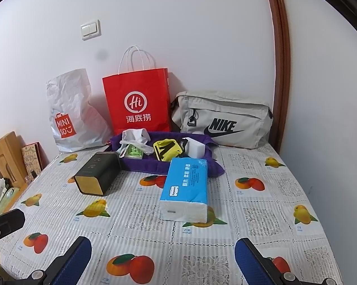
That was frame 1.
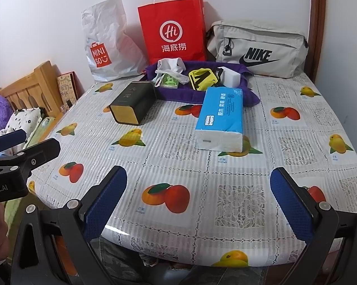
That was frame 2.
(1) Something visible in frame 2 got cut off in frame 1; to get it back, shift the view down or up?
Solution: Down
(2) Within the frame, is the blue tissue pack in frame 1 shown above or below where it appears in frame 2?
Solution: Below
